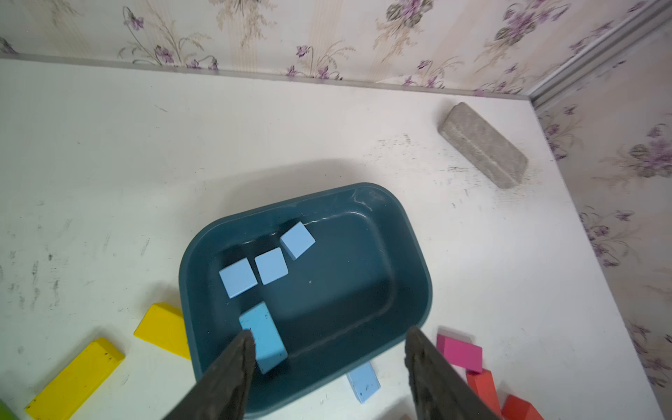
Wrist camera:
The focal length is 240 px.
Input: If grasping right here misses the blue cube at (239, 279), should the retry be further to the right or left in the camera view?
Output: Left
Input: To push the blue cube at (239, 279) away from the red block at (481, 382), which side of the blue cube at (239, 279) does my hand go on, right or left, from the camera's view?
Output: Right
